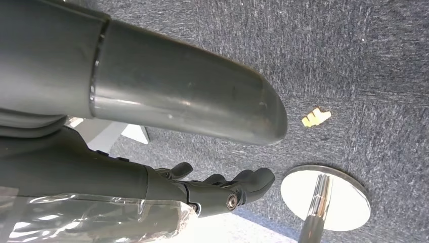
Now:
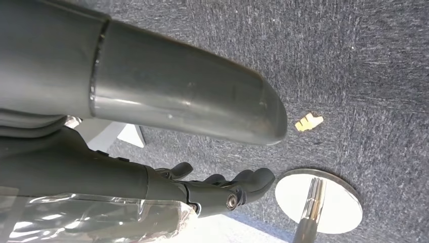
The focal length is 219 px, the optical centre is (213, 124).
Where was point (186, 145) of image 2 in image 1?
[191, 141]
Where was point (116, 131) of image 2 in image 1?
[119, 128]
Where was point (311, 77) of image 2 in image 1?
[319, 71]
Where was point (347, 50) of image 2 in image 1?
[357, 43]
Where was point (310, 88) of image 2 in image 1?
[318, 83]
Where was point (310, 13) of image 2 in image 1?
[319, 5]
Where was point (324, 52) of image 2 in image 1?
[333, 45]
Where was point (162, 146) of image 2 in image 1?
[166, 142]
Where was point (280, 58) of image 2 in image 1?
[287, 52]
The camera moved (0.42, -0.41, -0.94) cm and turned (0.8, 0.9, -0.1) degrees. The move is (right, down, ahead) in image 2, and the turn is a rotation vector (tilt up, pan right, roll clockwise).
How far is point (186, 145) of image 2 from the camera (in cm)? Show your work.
In image 1: (191, 141)
Lens distortion: small
Corrected for the turn = (191, 141) rotated by (-0.8, -0.9, 0.1) degrees = (187, 144)
Parallax in x = 187 - 186 = 1 px, too small to triangulate
Depth by eye: about 97.2 cm
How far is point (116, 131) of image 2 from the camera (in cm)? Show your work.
In image 1: (119, 128)
Lens distortion: small
Corrected for the turn = (119, 128) rotated by (-0.8, -0.9, 0.1) degrees = (115, 131)
Parallax in x = 115 - 116 = -1 px, too small to triangulate
Depth by eye: about 99.0 cm
